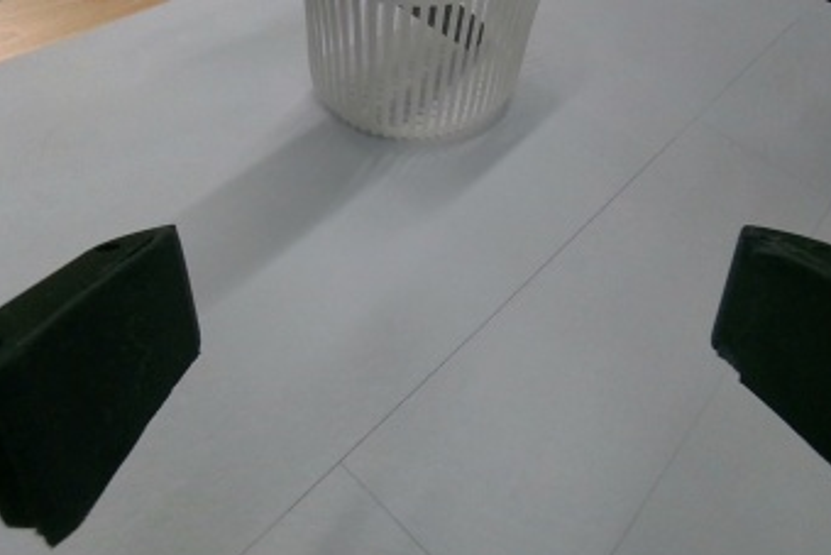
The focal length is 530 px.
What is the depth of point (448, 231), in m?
0.263
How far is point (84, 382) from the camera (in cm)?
6.5
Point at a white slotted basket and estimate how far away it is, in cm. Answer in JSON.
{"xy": [416, 59], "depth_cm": 24.7}
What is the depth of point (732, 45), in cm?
39.1
